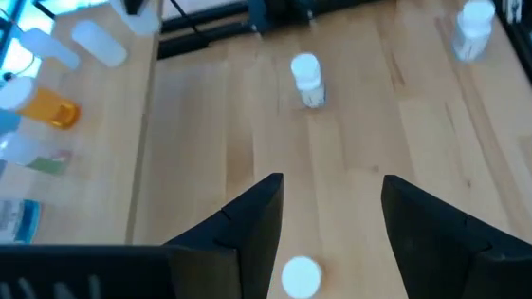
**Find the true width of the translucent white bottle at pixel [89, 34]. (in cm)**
Around 3.4 centimeters across.

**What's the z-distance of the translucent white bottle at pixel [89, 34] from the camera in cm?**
The depth is 37.8 centimeters.

